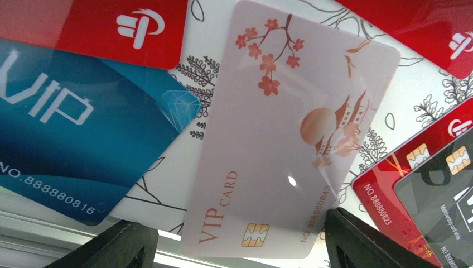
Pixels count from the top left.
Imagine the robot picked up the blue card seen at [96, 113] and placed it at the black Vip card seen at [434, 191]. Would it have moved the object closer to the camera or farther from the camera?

farther

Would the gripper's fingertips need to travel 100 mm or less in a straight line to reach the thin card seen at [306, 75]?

Yes.

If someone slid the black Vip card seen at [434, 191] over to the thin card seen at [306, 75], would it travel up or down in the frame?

up

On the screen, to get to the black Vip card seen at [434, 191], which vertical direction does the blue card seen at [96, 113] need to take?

down

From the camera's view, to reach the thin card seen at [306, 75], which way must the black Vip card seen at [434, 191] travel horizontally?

left

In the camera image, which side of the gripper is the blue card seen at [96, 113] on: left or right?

left

